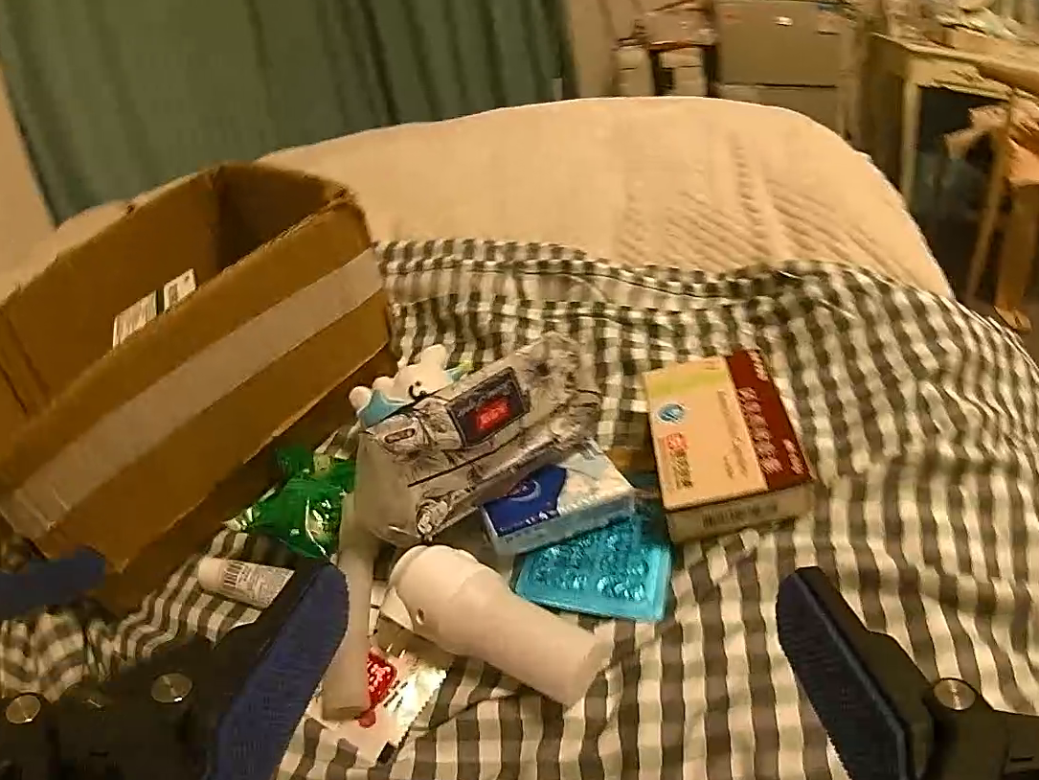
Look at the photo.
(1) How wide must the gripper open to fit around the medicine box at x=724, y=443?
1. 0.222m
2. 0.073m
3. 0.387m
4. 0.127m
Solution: 2.
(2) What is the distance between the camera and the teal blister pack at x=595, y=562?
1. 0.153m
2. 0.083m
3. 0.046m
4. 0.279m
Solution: 4.
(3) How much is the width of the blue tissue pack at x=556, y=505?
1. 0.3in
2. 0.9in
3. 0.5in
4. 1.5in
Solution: 4.
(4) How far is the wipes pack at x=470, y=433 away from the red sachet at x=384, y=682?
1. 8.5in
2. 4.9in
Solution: 2.
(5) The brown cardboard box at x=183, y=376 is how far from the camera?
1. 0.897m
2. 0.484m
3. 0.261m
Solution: 3.
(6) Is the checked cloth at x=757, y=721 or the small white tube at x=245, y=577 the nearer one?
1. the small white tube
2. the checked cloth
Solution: 2.
